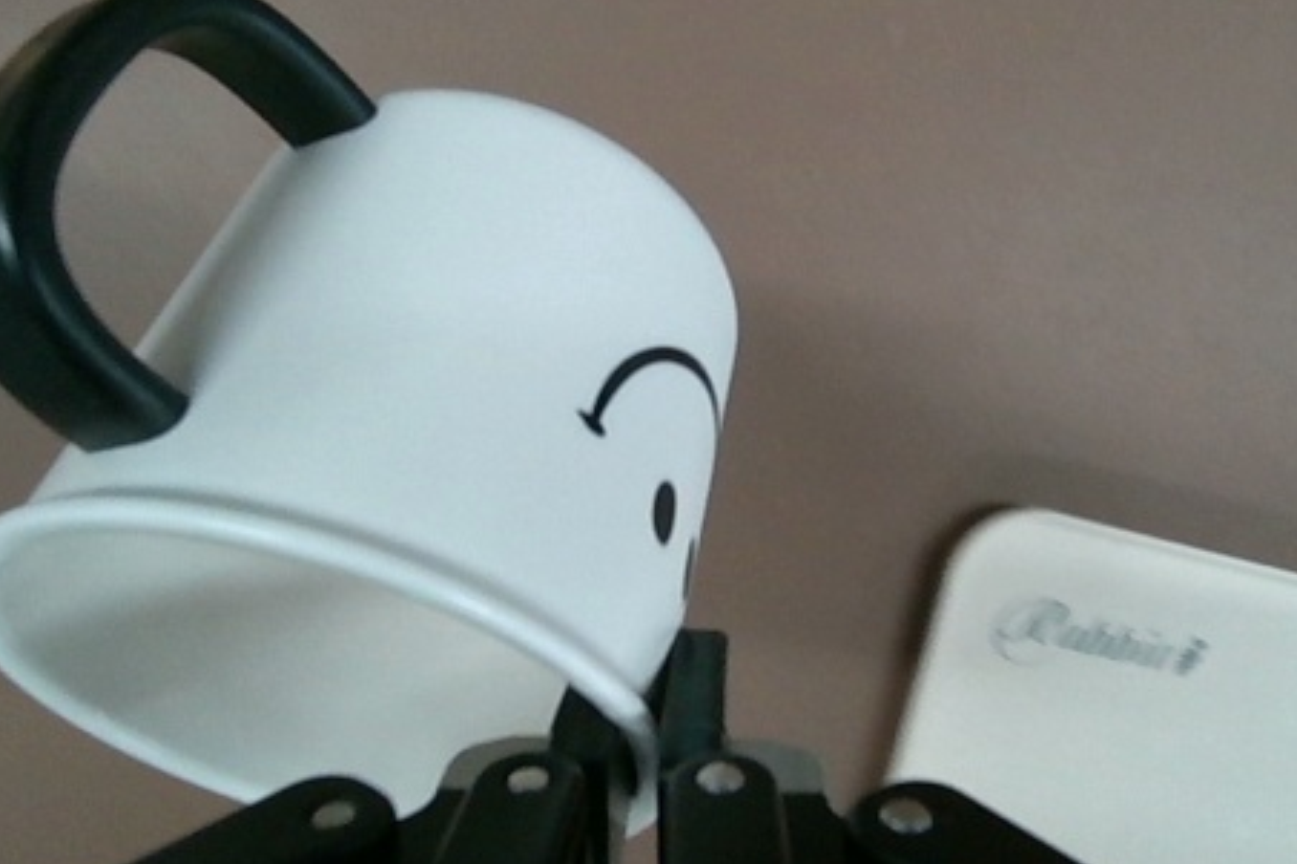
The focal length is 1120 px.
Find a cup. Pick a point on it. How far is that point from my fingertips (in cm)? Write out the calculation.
Where the fingertips would meet: pixel (651, 734), depth ≈ 16.4 cm
Cup: pixel (377, 500), depth ≈ 12.9 cm
Forward = object depth − fingertip depth = 12.9 − 16.4 = -3.5 cm
Right of the fingertips ≈ -3.0 cm
Down from the fingertips ≈ -4.0 cm
Straight-line distance = √(forward² + right² + down²) = √((-3.5)² + (-3.0)² + (-4.0)²) = 6.1 cm
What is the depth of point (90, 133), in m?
0.39
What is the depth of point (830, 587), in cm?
42.9
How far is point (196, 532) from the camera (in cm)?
12.3
